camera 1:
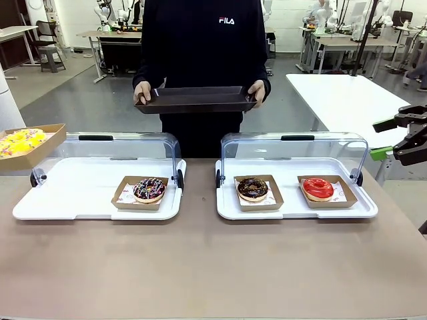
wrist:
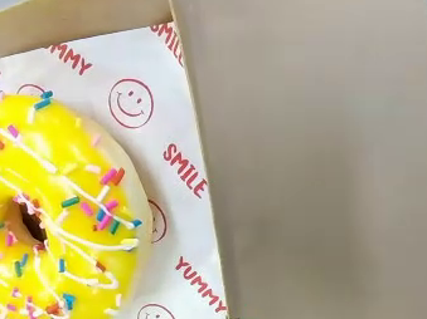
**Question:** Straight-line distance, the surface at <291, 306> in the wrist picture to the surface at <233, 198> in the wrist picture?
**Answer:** ~0.119 metres.

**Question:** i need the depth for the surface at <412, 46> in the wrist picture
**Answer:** ~0.371 metres.

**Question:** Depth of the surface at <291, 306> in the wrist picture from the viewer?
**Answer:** ~0.416 metres.

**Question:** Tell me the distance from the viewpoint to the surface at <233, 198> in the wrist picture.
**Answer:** ~0.432 metres.

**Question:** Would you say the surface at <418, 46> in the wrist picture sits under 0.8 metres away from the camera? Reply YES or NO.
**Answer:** YES.

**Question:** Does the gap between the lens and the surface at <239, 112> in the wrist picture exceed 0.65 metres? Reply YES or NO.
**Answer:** NO.

